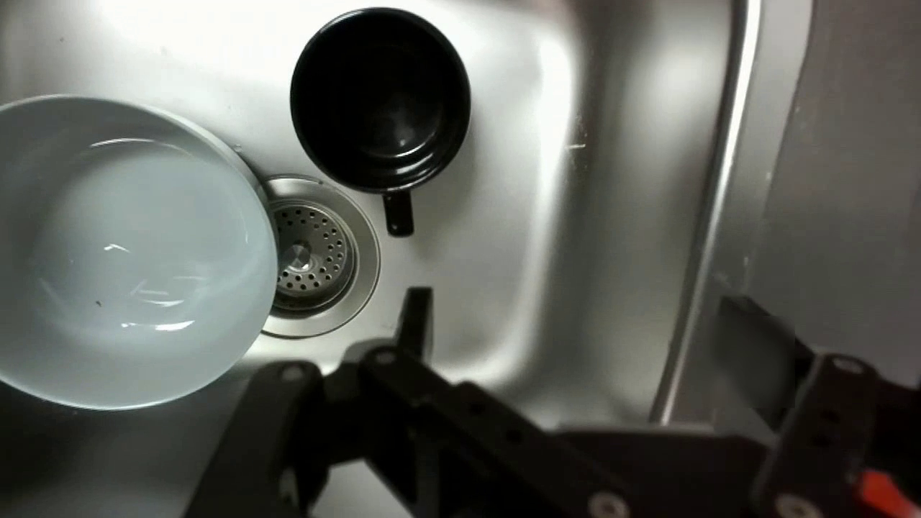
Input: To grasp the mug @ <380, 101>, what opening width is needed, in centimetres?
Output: It's about 8.7 cm across.
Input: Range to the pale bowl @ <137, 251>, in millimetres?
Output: I'd say 355 mm.
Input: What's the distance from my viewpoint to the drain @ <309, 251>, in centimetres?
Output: Depth: 37.4 cm.
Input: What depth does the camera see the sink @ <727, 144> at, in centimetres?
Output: It's 25.5 cm away.
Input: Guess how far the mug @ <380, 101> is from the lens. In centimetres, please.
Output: It's 28.5 cm away.
